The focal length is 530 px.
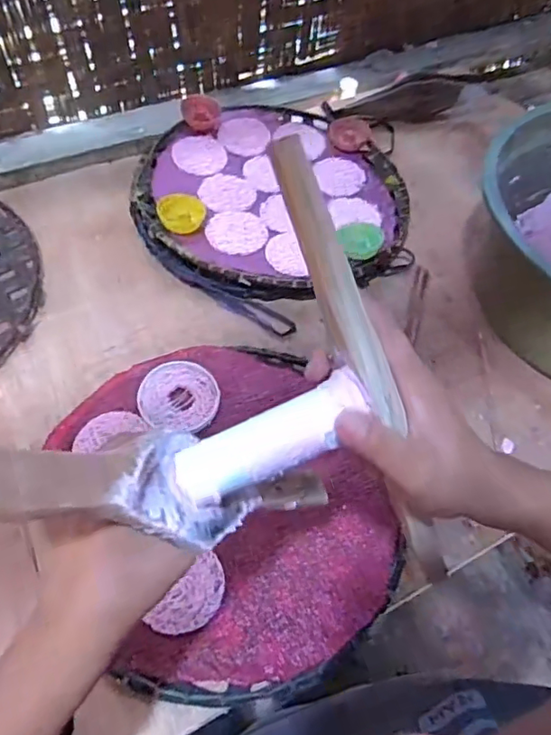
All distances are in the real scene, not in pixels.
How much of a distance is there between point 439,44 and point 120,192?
2.400 ft

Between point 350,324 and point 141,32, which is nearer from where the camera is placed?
point 350,324

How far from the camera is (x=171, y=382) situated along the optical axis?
1.976 ft

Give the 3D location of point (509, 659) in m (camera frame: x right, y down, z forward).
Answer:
(0.534, 0.665, 1.217)

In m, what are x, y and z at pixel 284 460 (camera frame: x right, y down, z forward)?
(0.005, 0.050, 0.288)

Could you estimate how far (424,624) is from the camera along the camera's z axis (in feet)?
4.070

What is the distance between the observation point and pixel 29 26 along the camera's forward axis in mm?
797

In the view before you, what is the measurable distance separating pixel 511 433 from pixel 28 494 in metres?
0.543

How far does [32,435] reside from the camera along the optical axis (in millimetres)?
565

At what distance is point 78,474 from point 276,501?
0.505 ft

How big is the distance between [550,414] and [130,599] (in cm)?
51.7

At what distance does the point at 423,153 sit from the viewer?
0.880m

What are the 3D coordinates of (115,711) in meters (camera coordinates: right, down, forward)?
(-0.130, 0.280, 0.434)

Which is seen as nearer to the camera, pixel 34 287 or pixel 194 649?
pixel 194 649

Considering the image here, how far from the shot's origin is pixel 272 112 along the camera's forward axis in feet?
2.812

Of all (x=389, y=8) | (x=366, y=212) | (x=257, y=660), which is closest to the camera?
(x=257, y=660)

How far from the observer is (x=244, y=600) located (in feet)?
1.596

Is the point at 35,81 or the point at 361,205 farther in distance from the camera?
the point at 35,81

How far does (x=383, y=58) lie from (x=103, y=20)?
533 millimetres

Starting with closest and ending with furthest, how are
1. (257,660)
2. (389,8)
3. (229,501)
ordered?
(229,501)
(257,660)
(389,8)

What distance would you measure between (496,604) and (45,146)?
4.375 feet

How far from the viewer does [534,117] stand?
0.670 metres

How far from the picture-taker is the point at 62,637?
0.900ft
